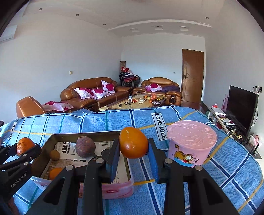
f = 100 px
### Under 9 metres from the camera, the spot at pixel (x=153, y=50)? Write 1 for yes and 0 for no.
1

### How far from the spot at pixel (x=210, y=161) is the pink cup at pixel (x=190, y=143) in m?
~0.10 metres.

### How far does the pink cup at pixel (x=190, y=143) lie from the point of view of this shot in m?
~0.14 metres.

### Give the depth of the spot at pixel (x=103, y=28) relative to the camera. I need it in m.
~2.93 metres.

